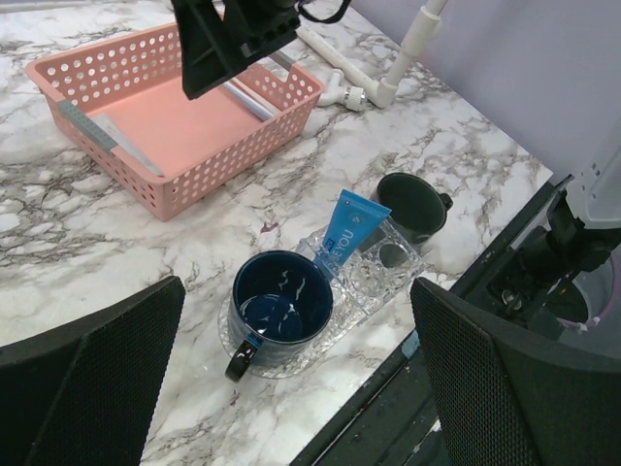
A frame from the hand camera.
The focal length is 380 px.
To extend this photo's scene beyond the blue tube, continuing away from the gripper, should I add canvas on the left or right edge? right
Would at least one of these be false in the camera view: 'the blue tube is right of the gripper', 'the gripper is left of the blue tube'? no
